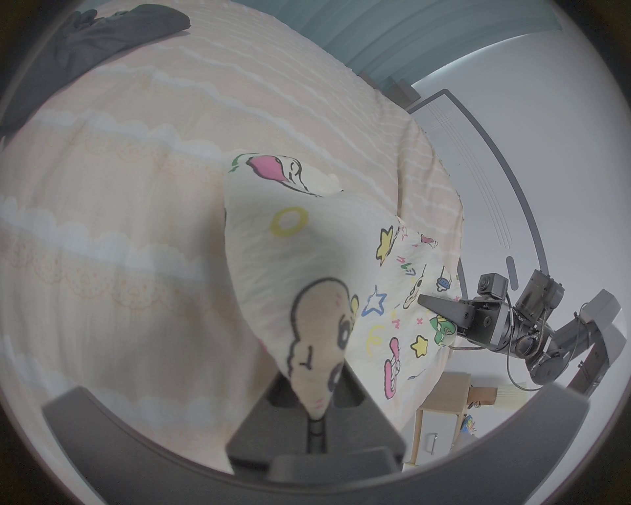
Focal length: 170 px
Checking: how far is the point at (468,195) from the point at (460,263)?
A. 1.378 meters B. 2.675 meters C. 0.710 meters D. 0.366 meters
D
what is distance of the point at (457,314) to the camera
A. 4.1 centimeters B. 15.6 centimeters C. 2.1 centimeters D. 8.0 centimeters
B
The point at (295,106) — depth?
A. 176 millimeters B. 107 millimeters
A
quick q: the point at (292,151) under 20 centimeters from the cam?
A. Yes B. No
A
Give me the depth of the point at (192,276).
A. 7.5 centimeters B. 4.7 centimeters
A
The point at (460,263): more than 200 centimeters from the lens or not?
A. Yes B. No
B
